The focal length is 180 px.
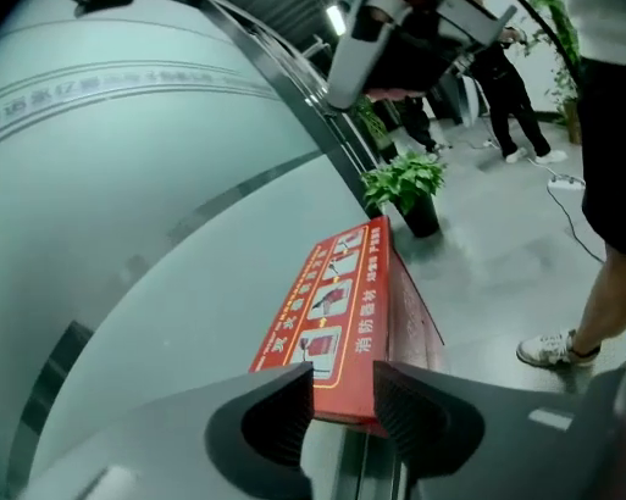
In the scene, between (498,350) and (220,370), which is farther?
(498,350)

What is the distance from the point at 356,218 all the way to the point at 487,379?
1079 millimetres

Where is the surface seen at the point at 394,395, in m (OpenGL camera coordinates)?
(0.035, -0.065, -0.062)

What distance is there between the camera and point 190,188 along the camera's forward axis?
39.1 cm

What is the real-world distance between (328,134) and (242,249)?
1.132 meters

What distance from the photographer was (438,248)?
97.4cm

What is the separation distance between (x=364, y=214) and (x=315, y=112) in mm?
799

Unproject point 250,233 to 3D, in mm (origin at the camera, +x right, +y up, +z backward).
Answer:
(-159, 43, -469)

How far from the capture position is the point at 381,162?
3.321 metres

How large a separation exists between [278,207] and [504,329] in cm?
93.0

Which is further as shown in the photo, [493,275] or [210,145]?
[493,275]

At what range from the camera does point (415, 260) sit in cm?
102.5

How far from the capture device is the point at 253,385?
6.2cm

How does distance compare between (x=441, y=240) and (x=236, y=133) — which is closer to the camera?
(x=236, y=133)

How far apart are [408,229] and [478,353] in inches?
40.87

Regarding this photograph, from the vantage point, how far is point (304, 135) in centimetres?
109.8

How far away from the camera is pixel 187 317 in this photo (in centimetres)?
27.5

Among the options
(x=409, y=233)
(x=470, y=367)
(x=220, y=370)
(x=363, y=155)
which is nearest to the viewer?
(x=220, y=370)

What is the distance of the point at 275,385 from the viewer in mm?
63

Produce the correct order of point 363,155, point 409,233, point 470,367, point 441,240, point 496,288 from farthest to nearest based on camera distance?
1. point 363,155
2. point 409,233
3. point 441,240
4. point 496,288
5. point 470,367

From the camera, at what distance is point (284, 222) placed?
0.595 meters

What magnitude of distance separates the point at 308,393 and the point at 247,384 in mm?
34

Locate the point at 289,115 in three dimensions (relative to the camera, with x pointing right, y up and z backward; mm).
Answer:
(-170, 867, -1072)
